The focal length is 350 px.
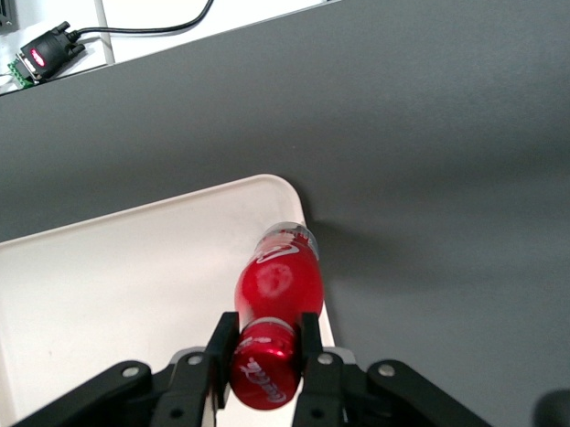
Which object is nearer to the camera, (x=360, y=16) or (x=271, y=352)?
(x=271, y=352)

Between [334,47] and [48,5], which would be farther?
[48,5]

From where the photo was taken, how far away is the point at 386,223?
12.81 inches

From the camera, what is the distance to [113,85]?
0.36 metres

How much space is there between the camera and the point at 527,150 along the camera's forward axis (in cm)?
30.7

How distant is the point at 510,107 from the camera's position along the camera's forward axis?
1.010 ft

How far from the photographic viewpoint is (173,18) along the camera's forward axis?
0.36 metres

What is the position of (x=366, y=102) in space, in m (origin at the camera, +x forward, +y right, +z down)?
(0.325, 0.075, -0.103)

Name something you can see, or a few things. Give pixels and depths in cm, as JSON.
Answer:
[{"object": "bottle", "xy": [278, 282], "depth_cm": 18.1}, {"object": "cream tray", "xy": [127, 274], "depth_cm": 36.3}]

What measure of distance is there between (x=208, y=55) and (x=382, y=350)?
33.1cm

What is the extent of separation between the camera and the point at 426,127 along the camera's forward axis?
0.32 meters

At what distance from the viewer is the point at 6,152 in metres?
0.38

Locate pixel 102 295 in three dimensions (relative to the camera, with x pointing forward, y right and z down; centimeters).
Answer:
(36.8, -19.1, 8.6)

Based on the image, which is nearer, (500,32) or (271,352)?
(271,352)

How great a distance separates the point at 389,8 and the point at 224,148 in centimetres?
20.1

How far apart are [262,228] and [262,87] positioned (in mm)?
136

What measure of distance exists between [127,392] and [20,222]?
37.3cm

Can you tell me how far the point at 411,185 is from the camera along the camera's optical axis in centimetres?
32.1
